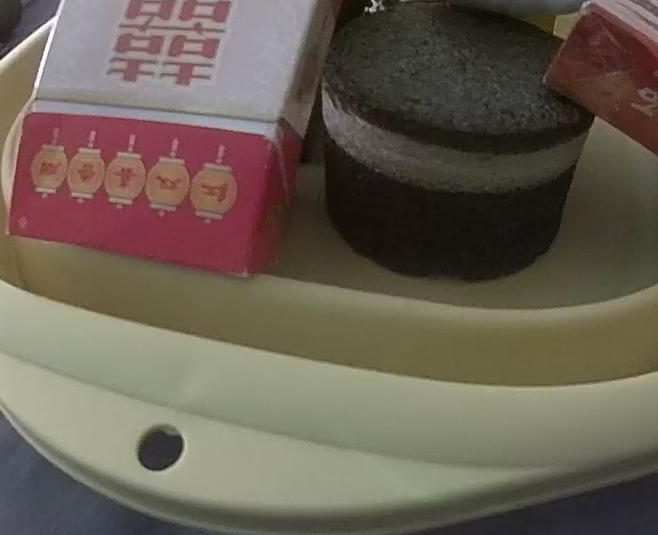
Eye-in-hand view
**Please report the distance between the lens and point <75, 81>. Tell me briefly.**
The camera sees point <75, 81> at a depth of 10.1 cm.

**How much larger is the depth of point <167, 229> than that of the cream basin at <400, 462>? Answer in a sentence.**
The depth offset of point <167, 229> relative to the cream basin at <400, 462> is 3.0 cm.

**Roughly how far is the cream basin at <400, 462> from point <75, 81> in the actual scene? Answer in a sentence.**
The distance separating the cream basin at <400, 462> and point <75, 81> is roughly 8.8 cm.

**What's the range from the camera to point <299, 435>? Tell me briefly.**
Point <299, 435> is at a depth of 7.4 cm.

**Estimate, in the real 3D scene, the distance from point <299, 435> to point <167, 229>. Tell me briefly.**
The Euclidean distance from point <299, 435> to point <167, 229> measures 4.6 cm.

**What's the camera's distance to point <101, 73>? Tell me briefly.**
Looking through the camera, point <101, 73> is about 10.0 cm away.

**Tell me how far it is between point <245, 402> and point <101, 73>. Tell me briefly.**
Straight-line distance, point <245, 402> to point <101, 73>: 6.7 cm.

**So how far away from us is point <153, 30> in this picture? Tell me briefly.**
The camera is separated from point <153, 30> by 9.9 cm.

